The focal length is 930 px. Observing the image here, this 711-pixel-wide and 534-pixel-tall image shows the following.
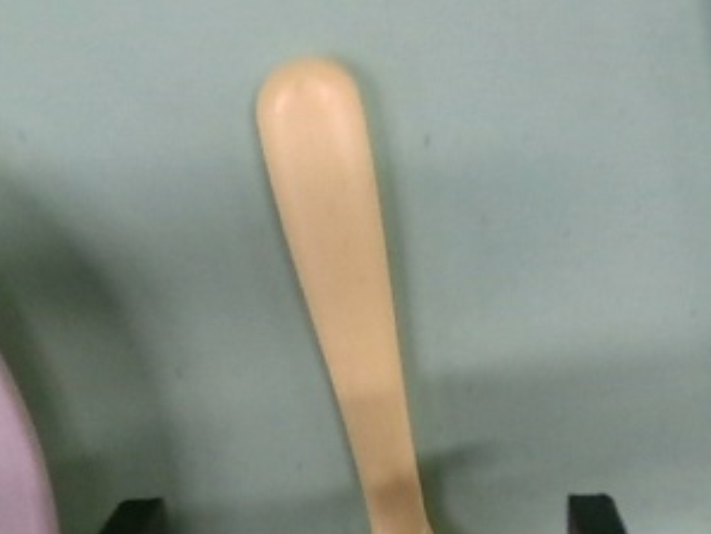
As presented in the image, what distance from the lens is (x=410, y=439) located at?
0.651 feet

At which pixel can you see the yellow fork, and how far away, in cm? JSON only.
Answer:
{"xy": [369, 393], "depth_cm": 19.7}

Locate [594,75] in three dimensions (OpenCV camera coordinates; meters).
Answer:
(0.049, -0.039, 0.184)

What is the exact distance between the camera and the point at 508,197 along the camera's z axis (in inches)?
7.49

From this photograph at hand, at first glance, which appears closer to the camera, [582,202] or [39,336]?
[582,202]

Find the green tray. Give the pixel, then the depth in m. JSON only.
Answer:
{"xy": [592, 49], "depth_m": 0.183}

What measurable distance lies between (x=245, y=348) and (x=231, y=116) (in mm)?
50

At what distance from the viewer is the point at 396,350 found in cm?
19.5

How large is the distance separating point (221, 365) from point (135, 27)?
0.074m

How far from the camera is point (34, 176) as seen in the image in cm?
20.3

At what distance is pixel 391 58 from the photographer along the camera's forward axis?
189mm

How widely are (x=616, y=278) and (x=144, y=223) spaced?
10.0 centimetres

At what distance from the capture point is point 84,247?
0.204 metres

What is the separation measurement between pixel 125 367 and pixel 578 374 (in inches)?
3.82

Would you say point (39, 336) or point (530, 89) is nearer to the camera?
point (530, 89)

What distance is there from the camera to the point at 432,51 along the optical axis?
187 millimetres

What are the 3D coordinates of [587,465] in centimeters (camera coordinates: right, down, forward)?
(5.0, 4.2, 19.7)

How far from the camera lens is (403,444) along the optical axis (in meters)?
0.198
